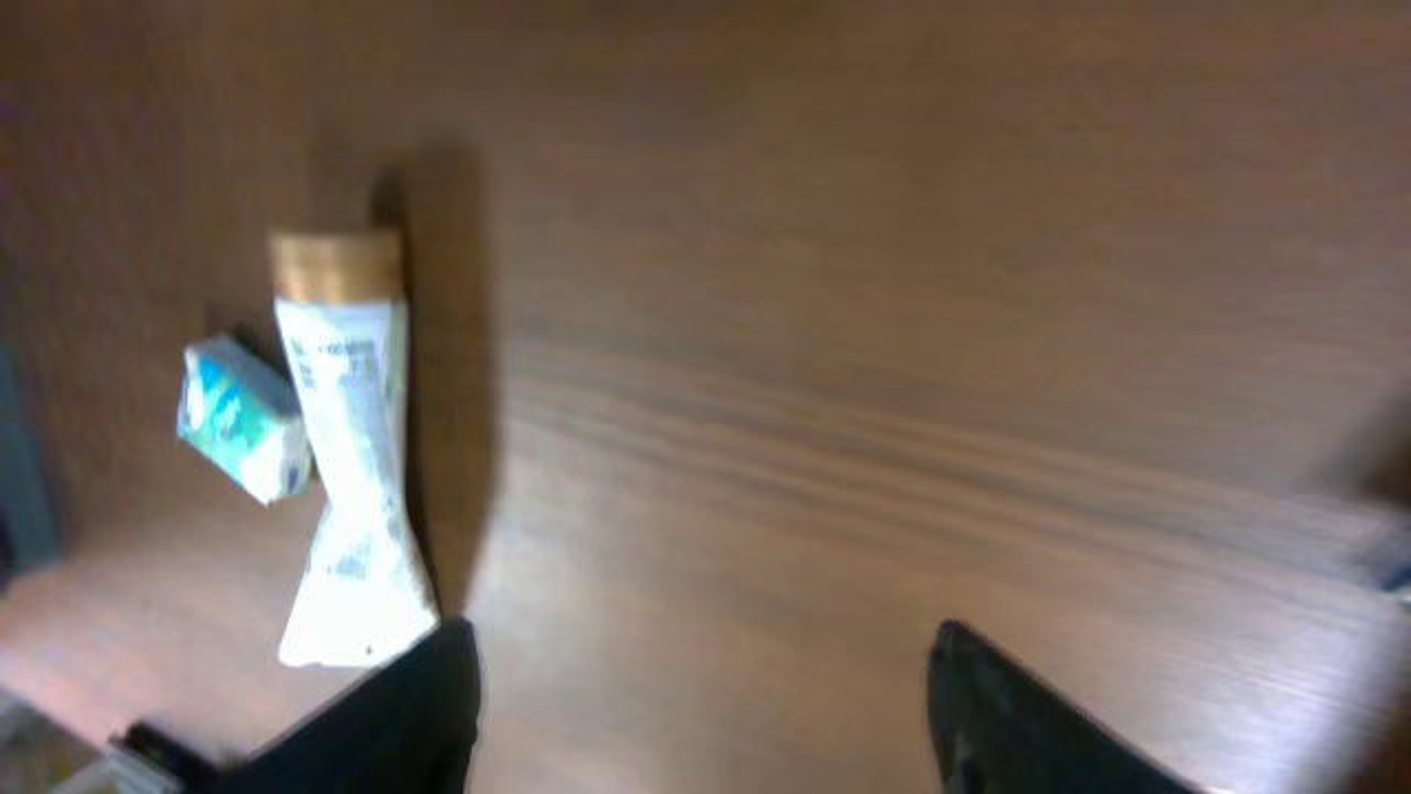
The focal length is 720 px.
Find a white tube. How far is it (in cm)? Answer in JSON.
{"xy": [364, 609], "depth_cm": 33.1}
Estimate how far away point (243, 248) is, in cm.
36.5
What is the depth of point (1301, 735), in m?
0.21
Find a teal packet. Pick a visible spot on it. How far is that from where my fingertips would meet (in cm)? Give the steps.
Where the fingertips would meet: at (697, 657), depth ≈ 9.5 cm
Teal packet: at (237, 411), depth ≈ 34.3 cm
Forward = object depth - fingertip depth = 34.3 - 9.5 = 24.8 cm
Right of the fingertips ≈ -22.3 cm
Down from the fingertips ≈ -2.7 cm
Straight-line distance = sqrt(forward^2 + right^2 + down^2) = sqrt(24.8^2 + (-22.3)^2 + (-2.7)^2) = 33.5 cm
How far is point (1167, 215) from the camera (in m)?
0.19
